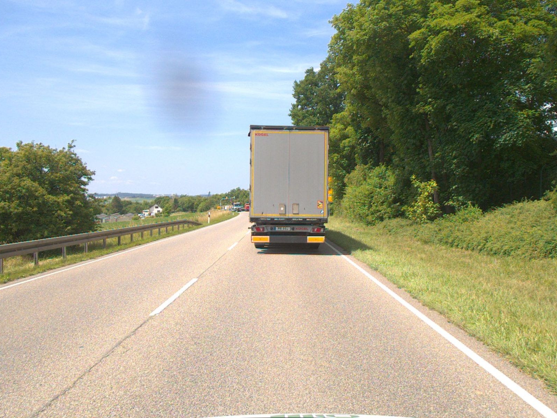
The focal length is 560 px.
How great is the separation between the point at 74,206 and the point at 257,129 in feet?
26.0

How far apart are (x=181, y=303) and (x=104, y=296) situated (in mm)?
1815

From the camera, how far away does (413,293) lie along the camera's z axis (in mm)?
10021

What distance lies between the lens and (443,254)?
19.2 m

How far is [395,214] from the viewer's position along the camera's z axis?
113ft

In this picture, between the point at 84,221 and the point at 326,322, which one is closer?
the point at 326,322

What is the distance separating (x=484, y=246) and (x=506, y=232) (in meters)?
0.95

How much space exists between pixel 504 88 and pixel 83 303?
20659mm

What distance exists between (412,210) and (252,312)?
24.6 m

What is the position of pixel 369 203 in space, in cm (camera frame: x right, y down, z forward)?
(607, -37, 3747)

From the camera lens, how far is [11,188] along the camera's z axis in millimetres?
18652

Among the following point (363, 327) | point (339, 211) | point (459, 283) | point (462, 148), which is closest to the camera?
point (363, 327)

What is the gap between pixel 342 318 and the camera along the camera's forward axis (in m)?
7.87

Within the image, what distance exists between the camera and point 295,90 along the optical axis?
7400cm

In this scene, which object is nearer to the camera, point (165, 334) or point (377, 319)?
point (165, 334)

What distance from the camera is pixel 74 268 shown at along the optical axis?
1550 centimetres

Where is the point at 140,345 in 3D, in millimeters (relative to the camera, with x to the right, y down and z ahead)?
(-1537, 1444, 6269)

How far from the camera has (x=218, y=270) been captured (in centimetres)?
1357

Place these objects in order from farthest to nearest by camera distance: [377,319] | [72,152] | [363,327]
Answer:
[72,152] > [377,319] > [363,327]

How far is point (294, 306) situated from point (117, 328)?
2804mm

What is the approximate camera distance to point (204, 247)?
21.5 m

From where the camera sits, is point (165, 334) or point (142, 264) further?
point (142, 264)

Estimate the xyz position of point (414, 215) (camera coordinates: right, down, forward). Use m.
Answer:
(6.64, 0.32, 27.44)
